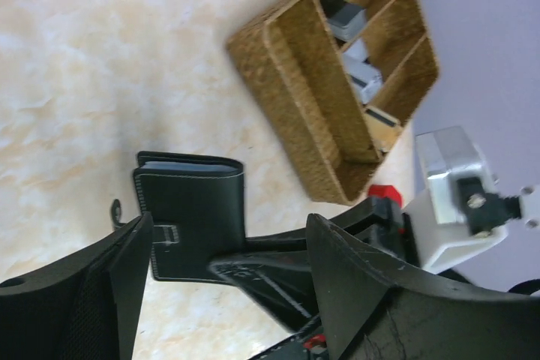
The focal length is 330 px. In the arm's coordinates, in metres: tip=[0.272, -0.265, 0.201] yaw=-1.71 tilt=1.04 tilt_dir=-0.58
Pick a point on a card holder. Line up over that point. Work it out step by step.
Card holder: at (189, 185)
Spot straight below the gripper: (108, 205)
Offset right in the image ≈ 0.012 m
Offset up in the image ≈ 0.017 m
Image right, in the arm's axes = (cos(yaw), sin(yaw)) = (cos(-1.71), sin(-1.71)) = (-0.139, -0.990)
Image up, in the arm's axes = (-sin(yaw), cos(yaw)) = (0.990, -0.139)
Move = offset right × image right + offset up × image up = 0.012 × (-0.139, -0.990) + 0.017 × (0.990, -0.139) = (0.015, -0.014) m
Target = tip + move = (0.272, -0.265) + (0.015, -0.014) = (0.287, -0.279) m
Distance to move = √(0.015² + (-0.014)²) = 0.021 m
Lined up already (within 0.02 m)? 0.021 ≥ 0.02, so no
